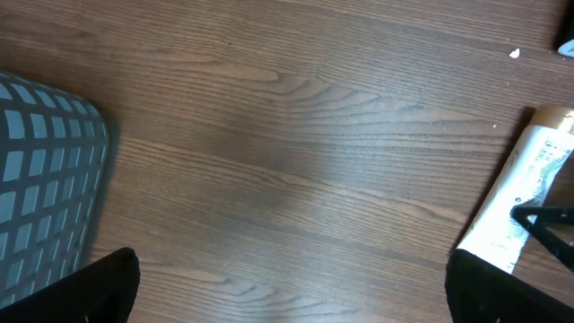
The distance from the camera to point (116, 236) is 0.413m.
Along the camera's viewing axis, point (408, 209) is 0.379m out.
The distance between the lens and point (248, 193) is 0.391m.
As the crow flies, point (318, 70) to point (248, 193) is 0.184m.
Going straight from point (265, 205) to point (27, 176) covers 0.245m.
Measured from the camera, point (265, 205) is 0.392m away.
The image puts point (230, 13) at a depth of 0.370m.
